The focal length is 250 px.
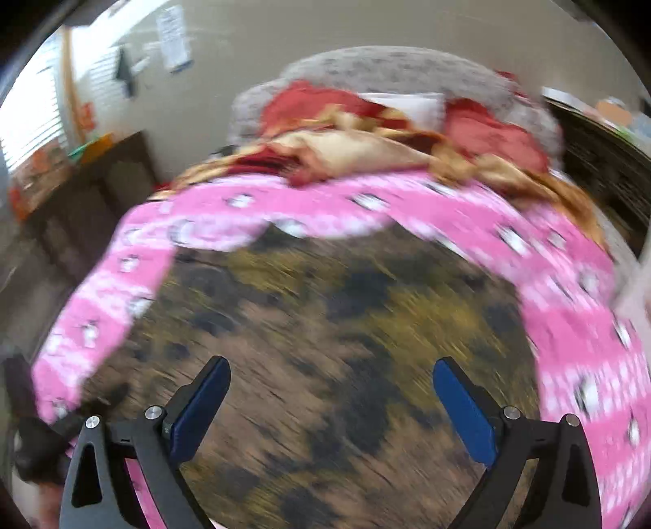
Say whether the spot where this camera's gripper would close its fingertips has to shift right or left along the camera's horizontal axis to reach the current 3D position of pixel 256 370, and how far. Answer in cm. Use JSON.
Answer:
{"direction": "left", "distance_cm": 5.9}

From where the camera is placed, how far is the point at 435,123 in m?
0.617

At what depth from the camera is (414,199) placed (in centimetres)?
28.1

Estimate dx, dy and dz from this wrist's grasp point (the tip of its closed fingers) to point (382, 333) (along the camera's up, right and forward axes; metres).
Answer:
(-0.001, 0.043, 0.070)

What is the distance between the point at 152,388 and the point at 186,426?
0.635 feet

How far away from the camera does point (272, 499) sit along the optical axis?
0.406 ft

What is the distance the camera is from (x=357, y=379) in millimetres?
178

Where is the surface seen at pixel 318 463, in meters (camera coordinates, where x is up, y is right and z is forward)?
(-0.120, -0.006, 0.140)

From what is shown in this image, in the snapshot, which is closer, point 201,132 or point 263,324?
point 263,324

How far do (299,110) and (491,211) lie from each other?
0.624 m

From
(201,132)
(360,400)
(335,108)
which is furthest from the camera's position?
(201,132)

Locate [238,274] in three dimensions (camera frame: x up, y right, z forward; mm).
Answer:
(15, -101, 270)

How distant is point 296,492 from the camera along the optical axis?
12.7cm

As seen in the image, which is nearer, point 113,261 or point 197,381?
point 197,381

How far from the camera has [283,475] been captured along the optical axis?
0.136 metres

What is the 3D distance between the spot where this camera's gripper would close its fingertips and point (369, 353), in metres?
0.070

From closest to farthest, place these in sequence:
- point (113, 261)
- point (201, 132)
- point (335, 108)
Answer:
point (113, 261) → point (335, 108) → point (201, 132)

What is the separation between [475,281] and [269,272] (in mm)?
207

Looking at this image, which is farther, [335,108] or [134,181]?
[134,181]

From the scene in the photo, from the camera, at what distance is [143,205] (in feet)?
1.417

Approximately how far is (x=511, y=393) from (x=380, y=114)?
0.541 meters

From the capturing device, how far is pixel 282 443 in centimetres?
15.1

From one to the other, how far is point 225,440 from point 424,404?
0.152 m

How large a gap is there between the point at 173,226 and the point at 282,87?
0.751m

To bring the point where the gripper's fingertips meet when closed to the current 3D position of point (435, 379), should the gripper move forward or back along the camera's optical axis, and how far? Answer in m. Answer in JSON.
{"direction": "back", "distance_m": 0.031}

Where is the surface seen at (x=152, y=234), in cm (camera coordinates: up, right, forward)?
(9.4, -31.0, 36.0)

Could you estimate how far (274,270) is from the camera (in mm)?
261
